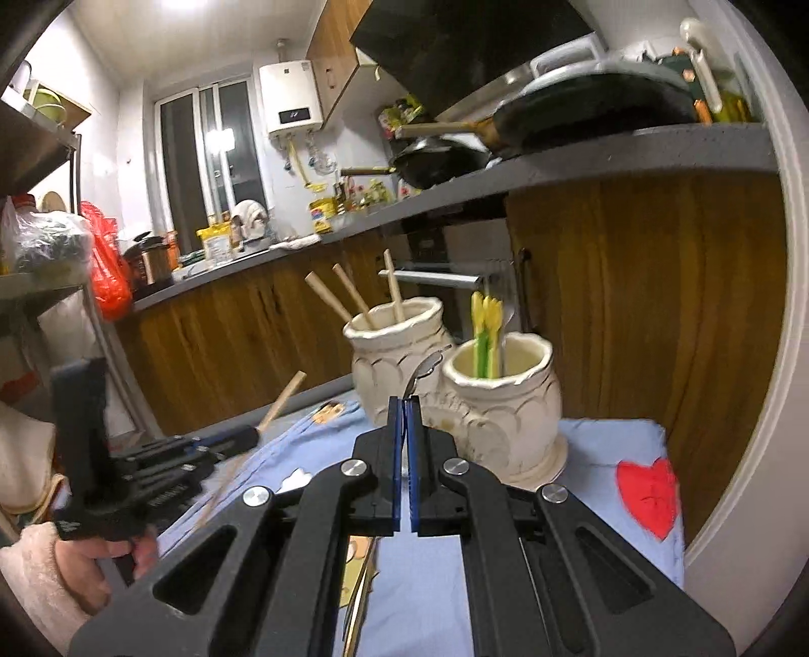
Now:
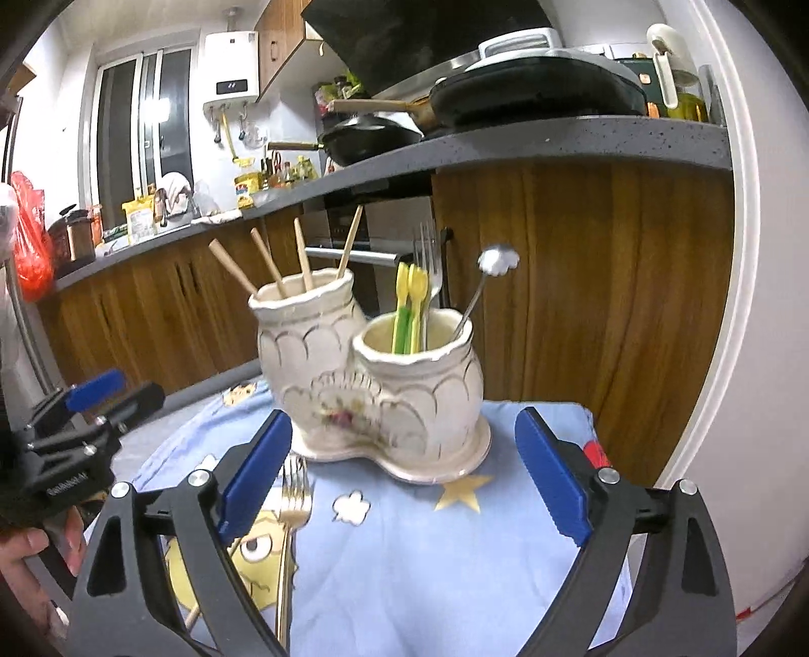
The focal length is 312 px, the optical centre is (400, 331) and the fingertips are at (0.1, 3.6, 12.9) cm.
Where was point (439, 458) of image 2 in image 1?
[519, 472]
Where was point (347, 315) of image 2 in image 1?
[437, 342]
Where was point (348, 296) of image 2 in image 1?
[437, 325]
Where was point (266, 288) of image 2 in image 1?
[359, 316]
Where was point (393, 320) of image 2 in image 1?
[472, 346]
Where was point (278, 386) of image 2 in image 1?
[373, 407]
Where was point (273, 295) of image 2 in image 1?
[365, 323]
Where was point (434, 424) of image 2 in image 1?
[516, 442]
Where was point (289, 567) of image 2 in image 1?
[370, 571]
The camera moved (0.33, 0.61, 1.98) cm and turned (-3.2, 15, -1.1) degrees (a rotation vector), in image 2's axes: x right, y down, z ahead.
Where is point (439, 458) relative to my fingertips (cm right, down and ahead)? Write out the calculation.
Same point in image 1: (519, 472)
Lens distortion: too large to triangulate
Depth by eye: about 20.7 cm
Right of the camera: about 2.7 cm
Down from the camera: about 9.0 cm
From the fingertips = (right, down, depth) - fingertips = (2.7, 9.0, 20.7) - (0.1, 3.6, 12.9) = (2.6, 5.4, 7.8) cm
If I closed now, would that point be between the fingertips? no
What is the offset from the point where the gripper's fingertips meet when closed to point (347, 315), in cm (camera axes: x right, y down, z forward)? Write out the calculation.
Same point in image 1: (437, 342)
Lens distortion: small
With the camera's turn undone = (437, 342) rotated by (3.2, -15, 1.1) degrees = (355, 324)
Parallax in y = 324 - 315 = 9 px, too small to triangulate
Depth by eye: about 21.5 cm
Right of the camera = (x - centre x) * depth / focal length = (347 - 400) * 21.5 / 312 = -3.7 cm
Down from the camera = (y - centre y) * depth / focal length = (315 - 331) * 21.5 / 312 = -1.1 cm
From the fingertips = (right, down, depth) - fingertips = (-3.7, -1.1, 21.5) - (0.1, 3.6, 12.9) = (-3.8, -4.7, 8.6) cm
If I closed now, would that point be between the fingertips? no
